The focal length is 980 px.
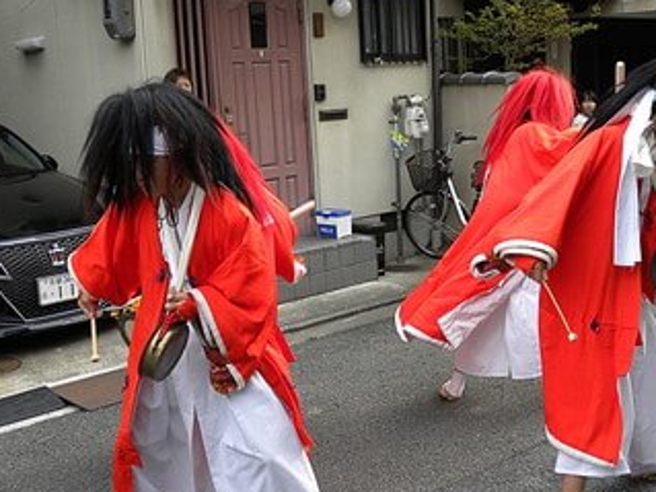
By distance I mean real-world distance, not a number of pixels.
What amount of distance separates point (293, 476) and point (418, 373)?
117 inches

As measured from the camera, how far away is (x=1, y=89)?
1066 centimetres

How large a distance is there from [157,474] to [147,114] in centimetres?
138

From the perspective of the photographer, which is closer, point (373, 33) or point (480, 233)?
point (480, 233)

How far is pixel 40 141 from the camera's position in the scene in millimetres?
10060

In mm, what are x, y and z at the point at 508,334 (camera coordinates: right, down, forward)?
(976, 477, 5267)

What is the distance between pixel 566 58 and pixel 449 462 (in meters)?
9.84

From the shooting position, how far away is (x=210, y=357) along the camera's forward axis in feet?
11.2

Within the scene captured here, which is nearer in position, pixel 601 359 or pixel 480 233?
pixel 601 359

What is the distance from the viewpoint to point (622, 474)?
4111 millimetres

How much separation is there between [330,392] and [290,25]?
182 inches

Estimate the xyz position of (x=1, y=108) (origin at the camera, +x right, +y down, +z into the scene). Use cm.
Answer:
(-352, -148, 1070)

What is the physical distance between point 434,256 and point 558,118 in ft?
15.3

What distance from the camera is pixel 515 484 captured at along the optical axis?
14.7 feet

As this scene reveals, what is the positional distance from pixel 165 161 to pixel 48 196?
15.8 ft

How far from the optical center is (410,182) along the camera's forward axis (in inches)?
414

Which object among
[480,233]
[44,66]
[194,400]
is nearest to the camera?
[194,400]

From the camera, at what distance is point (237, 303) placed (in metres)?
3.38

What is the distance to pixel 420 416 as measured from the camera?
217 inches

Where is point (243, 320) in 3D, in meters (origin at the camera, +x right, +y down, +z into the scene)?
(-0.29, 0.25, 3.36)

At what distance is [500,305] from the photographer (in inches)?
210

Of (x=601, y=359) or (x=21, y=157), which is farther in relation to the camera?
(x=21, y=157)

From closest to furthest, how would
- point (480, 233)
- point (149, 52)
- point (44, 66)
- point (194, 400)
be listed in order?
point (194, 400), point (480, 233), point (149, 52), point (44, 66)
